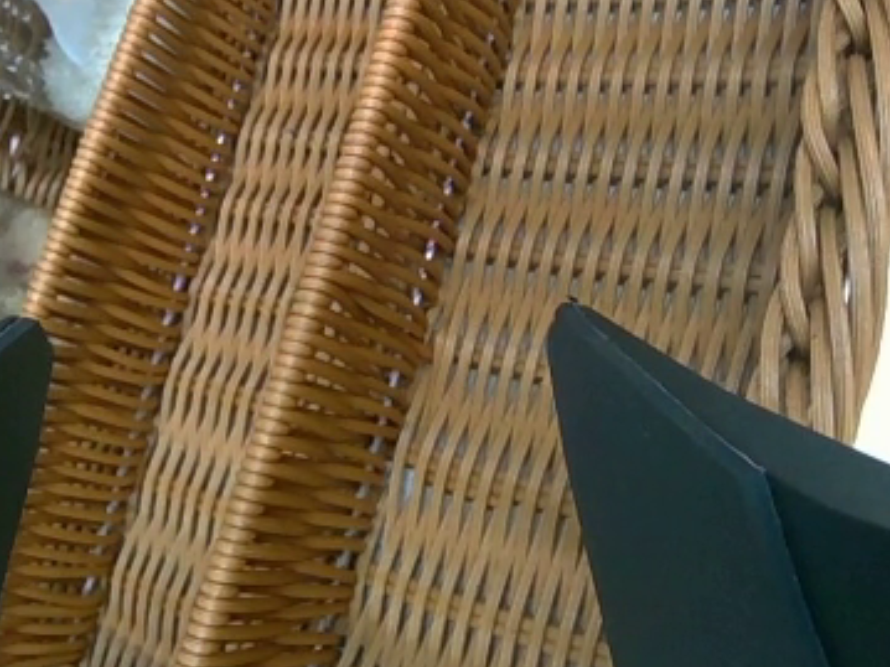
For the fingertips to be even with the brown wicker divided tray seen at [531, 11], the arm must advance 5 in.
Relative to the gripper, the brown wicker divided tray seen at [531, 11] is on the right.
